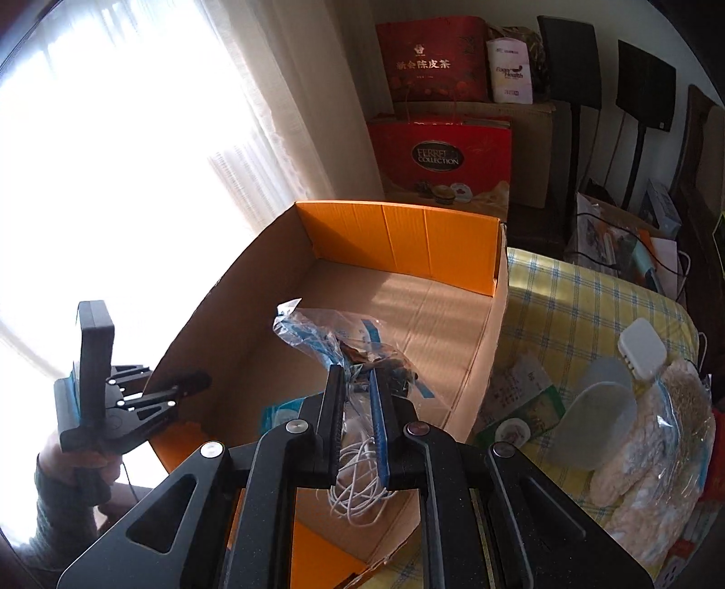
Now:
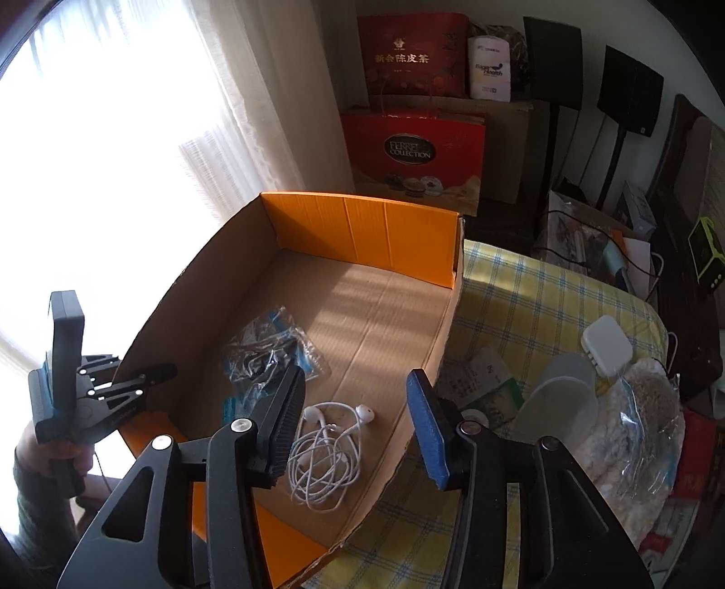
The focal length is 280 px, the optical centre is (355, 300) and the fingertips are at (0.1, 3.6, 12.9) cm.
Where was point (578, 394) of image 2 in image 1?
[618, 398]
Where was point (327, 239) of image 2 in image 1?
[366, 248]
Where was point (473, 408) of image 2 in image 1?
[515, 417]
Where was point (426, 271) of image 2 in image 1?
[466, 278]
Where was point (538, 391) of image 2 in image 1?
[581, 397]
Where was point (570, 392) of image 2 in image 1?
[610, 397]
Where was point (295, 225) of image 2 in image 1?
[332, 234]
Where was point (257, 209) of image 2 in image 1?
[292, 219]
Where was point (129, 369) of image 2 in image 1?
[161, 380]
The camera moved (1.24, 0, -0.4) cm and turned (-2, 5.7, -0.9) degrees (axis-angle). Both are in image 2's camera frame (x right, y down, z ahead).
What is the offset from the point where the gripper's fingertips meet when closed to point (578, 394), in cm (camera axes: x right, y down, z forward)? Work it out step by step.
In image 1: (618, 398)
Lens distortion: too large to triangulate
Depth by eye ≈ 15.2 cm
Right of the camera ≈ 16.8 cm
Down from the camera ≈ 7.1 cm
From the fingertips = (right, down, depth) - fingertips = (16.8, 7.1, 15.2) - (0.1, 3.6, 12.9) = (16.7, 3.5, 2.3) cm
Between the fingers? no
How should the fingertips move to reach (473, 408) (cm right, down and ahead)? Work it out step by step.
In image 1: (515, 417)
Lens distortion: too large to triangulate
Depth by eye ≈ 20.6 cm
Right of the camera ≈ 9.9 cm
Down from the camera ≈ 9.1 cm
From the fingertips = (right, down, depth) - fingertips = (9.9, 9.1, 20.6) - (0.1, 3.6, 12.9) = (9.8, 5.5, 7.7) cm
Between the fingers? no
